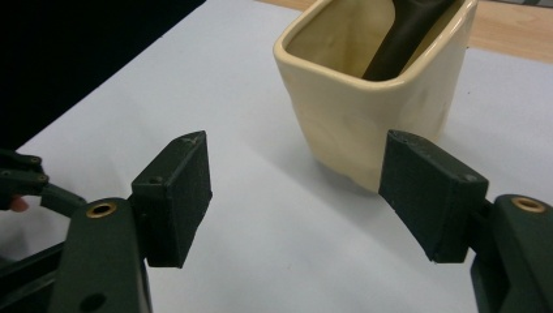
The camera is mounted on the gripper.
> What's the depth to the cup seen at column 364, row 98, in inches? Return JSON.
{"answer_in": 5.0}
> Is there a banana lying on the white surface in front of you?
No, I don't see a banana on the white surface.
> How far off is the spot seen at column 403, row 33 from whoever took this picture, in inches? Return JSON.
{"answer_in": 6.4}
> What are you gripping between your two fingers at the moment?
I'm not gripping anything; the space between my fingers is empty.
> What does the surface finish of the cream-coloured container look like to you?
It looks smooth and glossy, like a glaze.
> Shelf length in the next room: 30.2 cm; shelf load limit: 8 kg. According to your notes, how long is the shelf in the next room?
30.2 cm
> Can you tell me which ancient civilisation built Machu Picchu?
Machu Picchu was built by the Inca civilisation.
